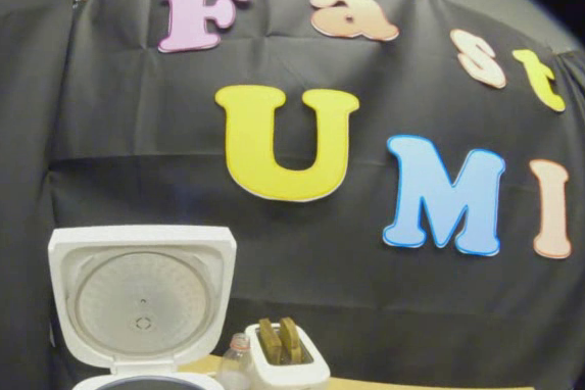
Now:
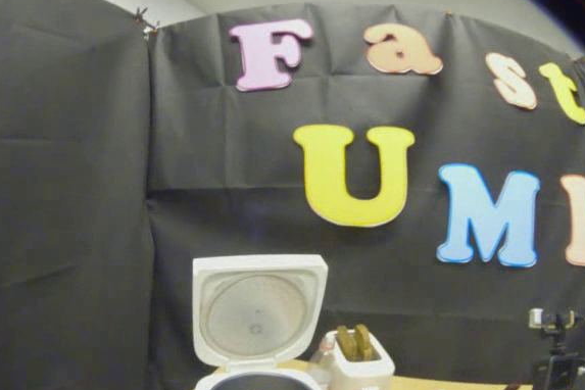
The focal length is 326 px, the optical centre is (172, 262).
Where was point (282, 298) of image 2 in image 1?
[176, 282]
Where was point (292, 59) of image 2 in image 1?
[224, 21]
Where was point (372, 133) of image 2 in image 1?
[308, 95]
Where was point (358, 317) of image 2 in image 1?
[287, 308]
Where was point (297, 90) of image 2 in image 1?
[226, 51]
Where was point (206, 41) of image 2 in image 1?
[135, 5]
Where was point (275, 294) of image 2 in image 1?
[165, 277]
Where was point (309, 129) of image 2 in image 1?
[235, 89]
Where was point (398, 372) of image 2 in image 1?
[335, 376]
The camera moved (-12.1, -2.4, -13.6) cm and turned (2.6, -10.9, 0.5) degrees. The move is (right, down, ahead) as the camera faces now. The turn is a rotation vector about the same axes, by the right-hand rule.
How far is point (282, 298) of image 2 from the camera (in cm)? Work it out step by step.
Match in image 1: (176, 282)
Lens distortion: too large to triangulate
Depth by eye: about 61.2 cm
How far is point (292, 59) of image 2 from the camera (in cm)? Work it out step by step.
Match in image 1: (224, 21)
Lens distortion: too large to triangulate
Depth by eye: about 86.7 cm
